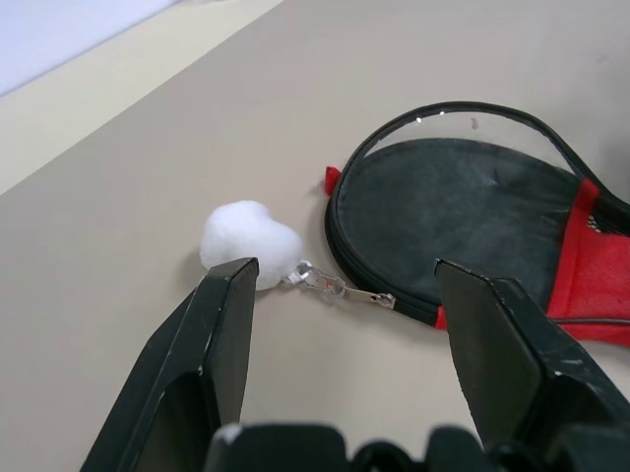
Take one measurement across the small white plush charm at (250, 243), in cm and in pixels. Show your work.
Actual span: about 5.4 cm
Opposite edges: (204, 224), (298, 263)
Span in pixels = sqrt((298 - 204)^2 + (263 - 224)^2) = 102 px
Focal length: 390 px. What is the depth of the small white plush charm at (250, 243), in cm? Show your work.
Distance = focal length * actual span / span in pixels = 390 * 5.4 / 102 = 20.6 cm
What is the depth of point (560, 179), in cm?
24.7
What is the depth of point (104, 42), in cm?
55.4
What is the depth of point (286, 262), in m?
0.206
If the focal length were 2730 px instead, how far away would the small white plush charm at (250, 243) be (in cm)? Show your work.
Distance = focal length * actual span / span in pixels = 2730 * 5.4 / 102 = 144.5 cm
